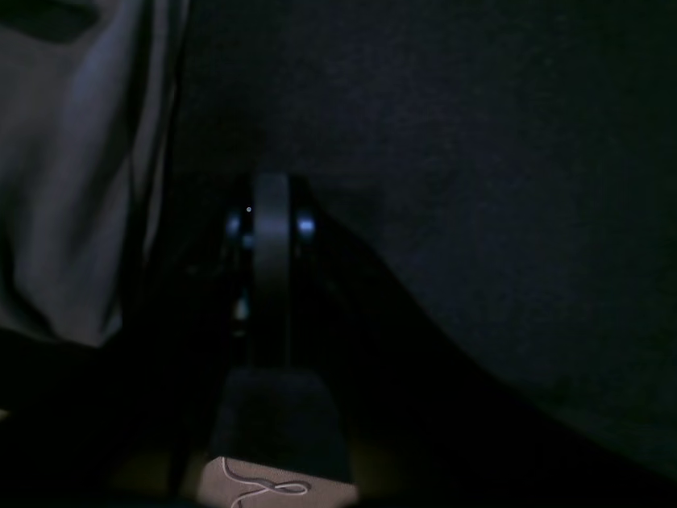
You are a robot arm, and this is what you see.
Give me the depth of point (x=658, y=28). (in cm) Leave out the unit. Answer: 13.0
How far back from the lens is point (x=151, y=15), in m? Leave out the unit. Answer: 0.126
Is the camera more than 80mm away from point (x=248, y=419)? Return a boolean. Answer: true
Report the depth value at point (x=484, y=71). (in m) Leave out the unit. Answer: 0.135
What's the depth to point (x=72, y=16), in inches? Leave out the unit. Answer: 4.9
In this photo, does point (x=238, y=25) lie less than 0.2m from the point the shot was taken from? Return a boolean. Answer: true
